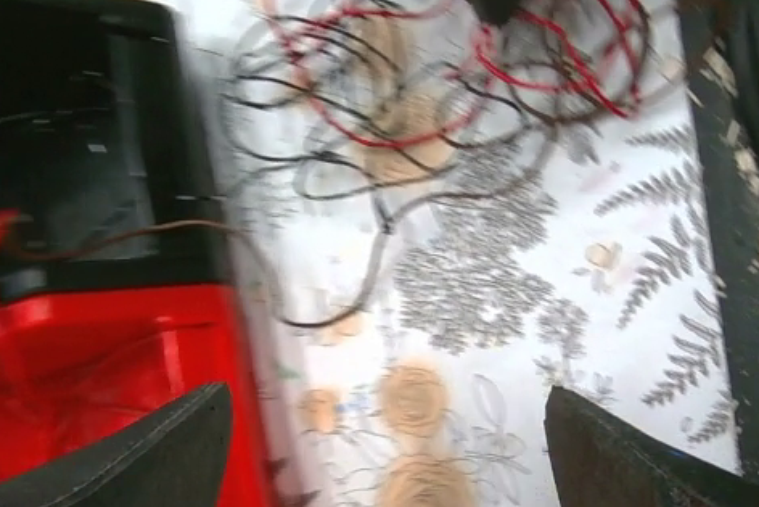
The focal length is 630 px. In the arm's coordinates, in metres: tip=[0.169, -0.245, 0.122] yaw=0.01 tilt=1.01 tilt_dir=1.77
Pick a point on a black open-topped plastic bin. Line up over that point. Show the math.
Black open-topped plastic bin: at (47, 102)
Where the gripper would land: (465, 398)
Gap right in the image ≈ -0.188 m
Gap up in the image ≈ 0.132 m
Image right, in the arm's axes = (cos(yaw), sin(yaw)) = (cos(0.01), sin(0.01)) = (1.000, 0.010)
Image up, in the arm's axes = (-sin(yaw), cos(yaw)) = (-0.010, 1.000)
Move = gap right × image right + gap up × image up = -0.188 × (1.000, 0.010) + 0.132 × (-0.010, 1.000) = (-0.189, 0.130) m
Target = tip + move = (0.169, -0.245) + (-0.189, 0.130) = (-0.020, -0.115) m
Length of the move = √((-0.189)² + 0.130²) = 0.229 m
Lined up before the move (within 0.02 m)? 0.229 ≥ 0.02, so no
